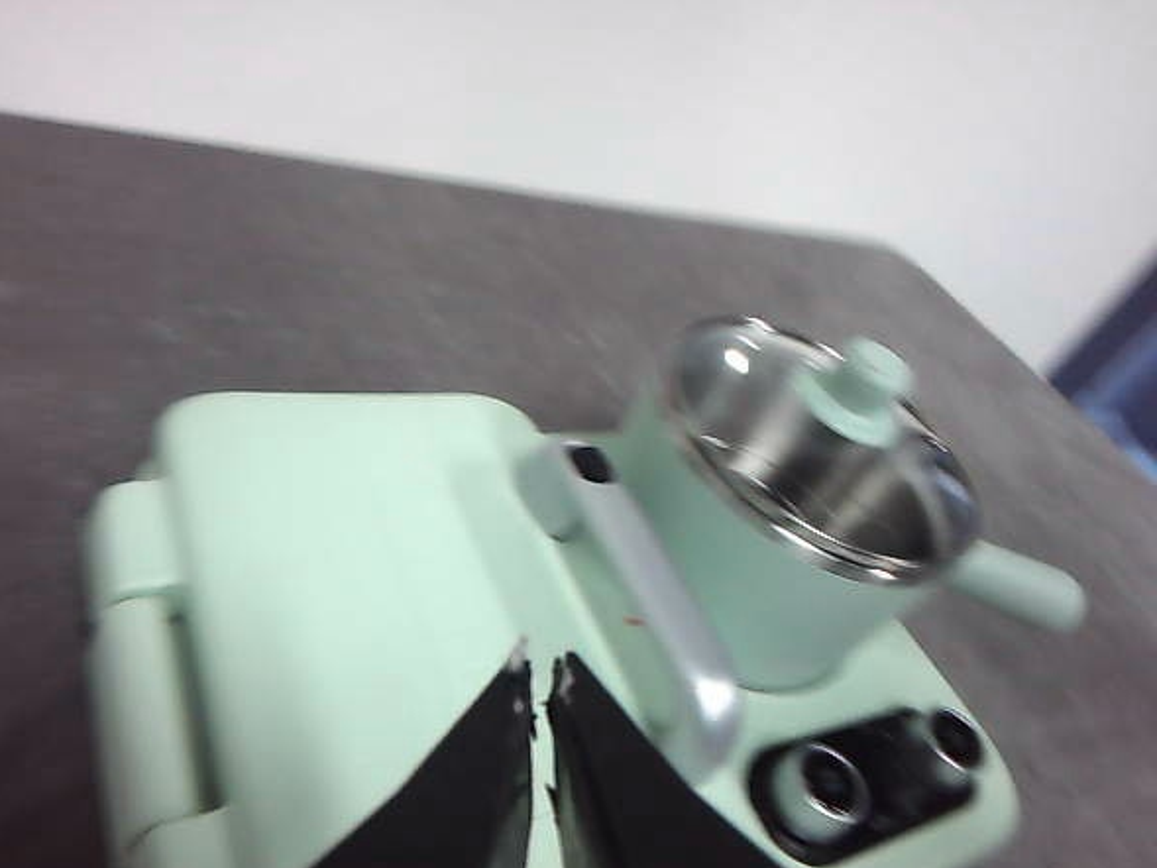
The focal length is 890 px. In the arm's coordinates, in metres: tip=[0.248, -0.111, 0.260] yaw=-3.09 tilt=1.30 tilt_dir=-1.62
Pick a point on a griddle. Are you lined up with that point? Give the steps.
Griddle: pixel (342, 588)
Where the gripper would land if lowered vertically: below the image
Offset right in the image ~ -0.027 m
Offset up in the image ~ 0.143 m
Image right, in the arm's axes = (cos(yaw), sin(yaw)) = (cos(-3.09), sin(-3.09)) = (-0.999, -0.052)
Image up, in the arm's axes = (-sin(yaw), cos(yaw)) = (0.052, -0.999)
Move = offset right * image right + offset up * image up = -0.027 * (-0.999, -0.052) + 0.143 * (0.052, -0.999) = (0.034, -0.141) m
New position = tip + move = (0.248, -0.111) + (0.034, -0.141) = (0.282, -0.252) m
Length of the move = sqrt(0.034**2 + (-0.141)**2) = 0.145 m
Lined up (within 0.02 m)? 0.145 >= 0.02, so no
